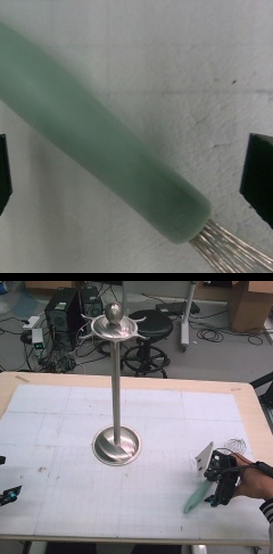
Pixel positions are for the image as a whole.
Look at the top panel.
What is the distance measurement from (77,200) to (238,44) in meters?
0.097

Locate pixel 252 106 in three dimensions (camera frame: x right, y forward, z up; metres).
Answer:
(0.050, 0.126, 0.013)

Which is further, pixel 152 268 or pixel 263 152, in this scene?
pixel 152 268

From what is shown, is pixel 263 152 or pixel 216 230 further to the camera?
pixel 216 230

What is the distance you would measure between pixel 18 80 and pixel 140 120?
5.3cm

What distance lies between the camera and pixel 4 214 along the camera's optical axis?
4.41 inches

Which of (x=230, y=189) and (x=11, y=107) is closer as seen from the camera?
(x=11, y=107)

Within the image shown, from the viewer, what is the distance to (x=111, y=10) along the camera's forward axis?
0.365ft

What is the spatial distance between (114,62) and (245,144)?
0.223ft

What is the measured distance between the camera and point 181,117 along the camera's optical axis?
0.121 meters

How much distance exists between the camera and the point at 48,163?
113 mm

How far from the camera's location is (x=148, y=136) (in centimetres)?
12.0

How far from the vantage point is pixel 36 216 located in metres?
0.114

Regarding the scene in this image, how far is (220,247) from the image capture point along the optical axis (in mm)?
130

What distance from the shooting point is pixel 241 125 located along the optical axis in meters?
0.126

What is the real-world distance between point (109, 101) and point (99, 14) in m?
0.036

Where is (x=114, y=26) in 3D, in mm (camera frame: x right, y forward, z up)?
(-9, 112, 46)
